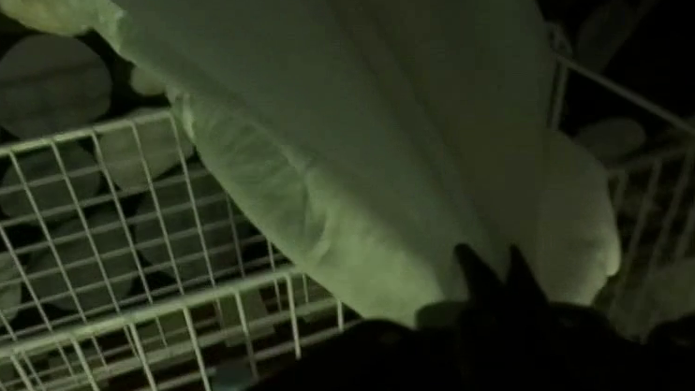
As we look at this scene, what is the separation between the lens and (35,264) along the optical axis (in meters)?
0.716

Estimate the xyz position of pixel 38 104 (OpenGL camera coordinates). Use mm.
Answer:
(-269, 80, -608)

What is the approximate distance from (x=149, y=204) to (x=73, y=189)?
7.3 centimetres

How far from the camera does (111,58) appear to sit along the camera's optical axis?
60.5cm

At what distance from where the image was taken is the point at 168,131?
2.145 ft

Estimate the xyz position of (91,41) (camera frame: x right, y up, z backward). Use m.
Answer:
(-0.218, 0.131, -0.594)

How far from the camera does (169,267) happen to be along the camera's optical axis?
0.754 m

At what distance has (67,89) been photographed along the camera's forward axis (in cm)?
60.9

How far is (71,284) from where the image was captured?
2.423 feet

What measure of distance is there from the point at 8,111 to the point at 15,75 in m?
0.036

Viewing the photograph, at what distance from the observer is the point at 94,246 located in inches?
27.55

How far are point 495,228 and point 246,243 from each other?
1.959 feet

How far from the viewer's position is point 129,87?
62.5cm

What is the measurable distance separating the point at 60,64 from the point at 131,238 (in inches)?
7.71

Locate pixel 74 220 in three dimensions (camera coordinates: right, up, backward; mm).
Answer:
(-273, -25, -692)

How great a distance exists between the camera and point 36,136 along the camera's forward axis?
62.4cm
